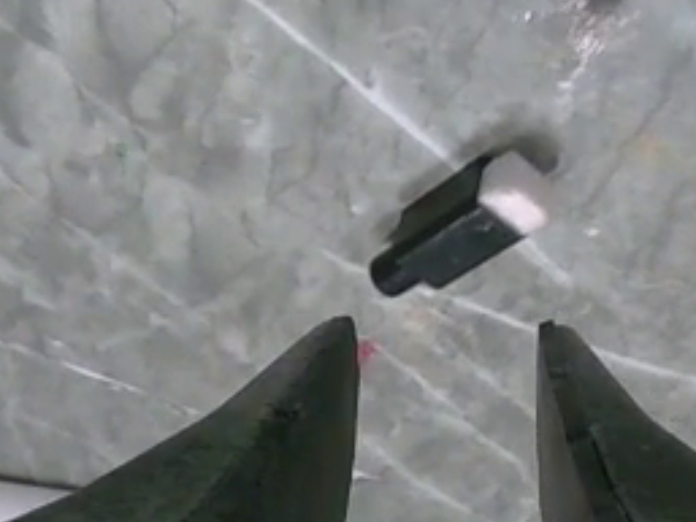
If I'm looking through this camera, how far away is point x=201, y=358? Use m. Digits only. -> 0.253
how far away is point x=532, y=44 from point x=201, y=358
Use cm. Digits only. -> 12.2
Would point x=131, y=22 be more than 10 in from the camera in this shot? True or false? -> False.
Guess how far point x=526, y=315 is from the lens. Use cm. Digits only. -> 21.5
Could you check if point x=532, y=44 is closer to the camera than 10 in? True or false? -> True.
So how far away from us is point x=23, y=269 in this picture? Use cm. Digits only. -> 24.3
